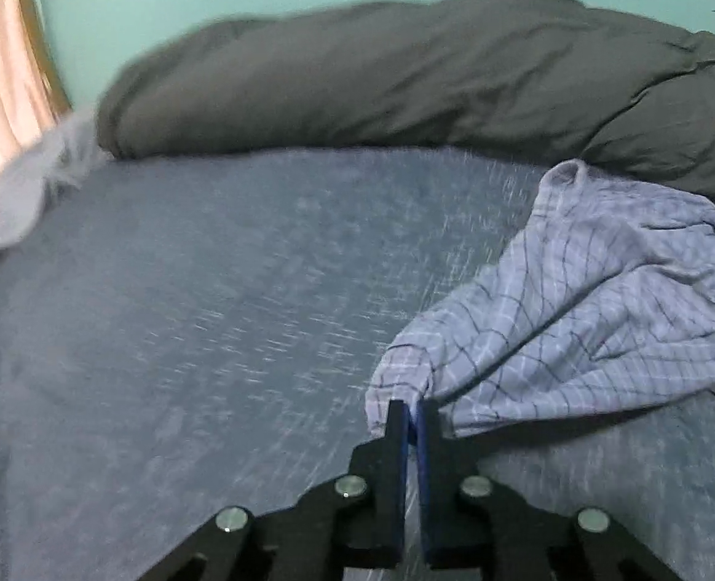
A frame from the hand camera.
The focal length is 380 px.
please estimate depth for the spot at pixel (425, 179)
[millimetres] Looks like 329 mm.
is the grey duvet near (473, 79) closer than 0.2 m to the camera No
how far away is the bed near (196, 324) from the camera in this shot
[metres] That's 0.251 m.
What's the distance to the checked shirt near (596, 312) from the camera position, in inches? I'd estimate 6.3 in.
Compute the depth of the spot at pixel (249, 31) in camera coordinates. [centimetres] It's roughly 52.3 cm from the lens.
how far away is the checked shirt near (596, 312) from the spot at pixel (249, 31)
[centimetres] The distance is about 66.5 cm.
